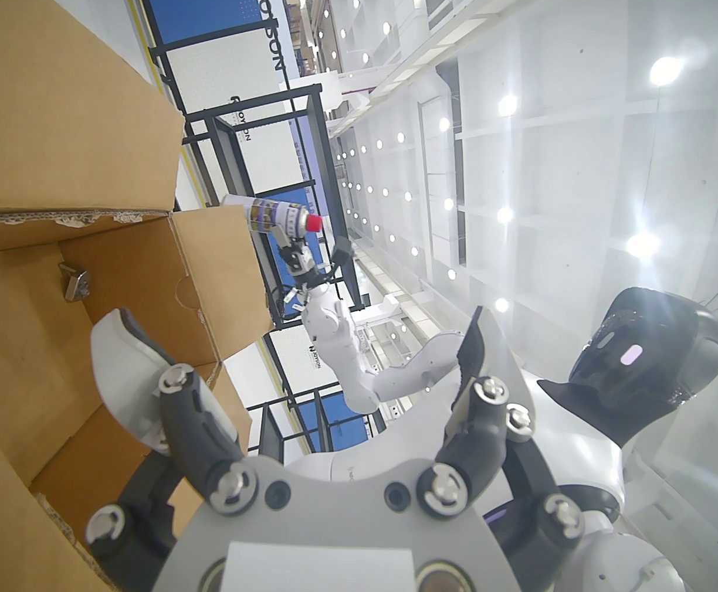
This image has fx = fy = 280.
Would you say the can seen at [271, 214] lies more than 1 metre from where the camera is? no
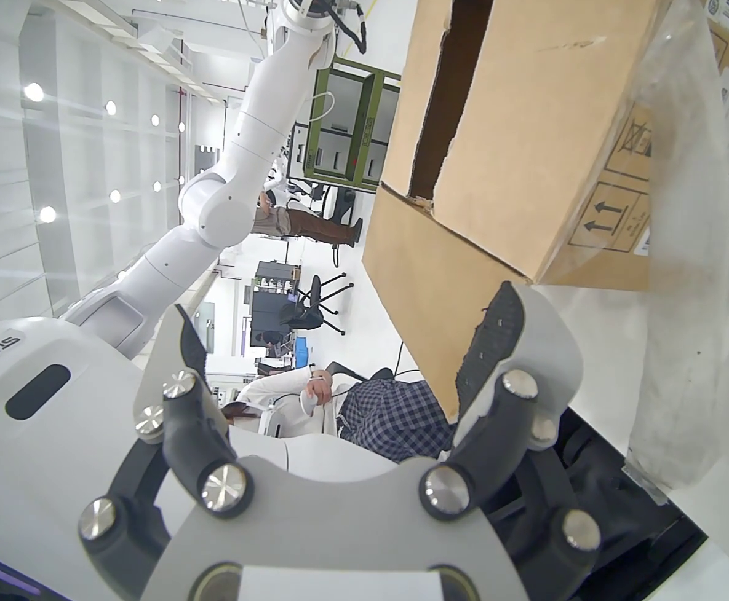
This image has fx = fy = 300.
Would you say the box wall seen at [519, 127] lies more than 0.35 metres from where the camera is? no
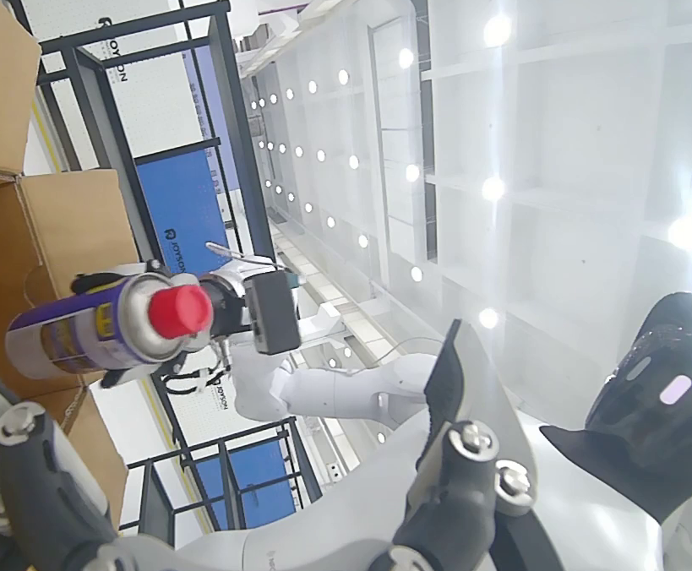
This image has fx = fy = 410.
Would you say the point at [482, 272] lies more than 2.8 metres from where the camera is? yes
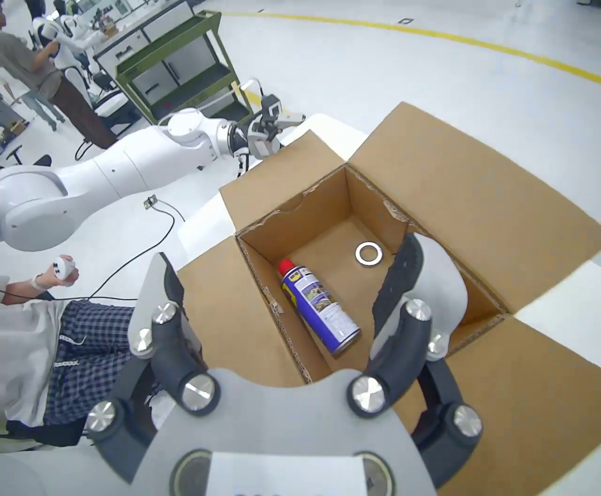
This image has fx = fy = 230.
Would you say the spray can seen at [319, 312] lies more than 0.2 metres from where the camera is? yes
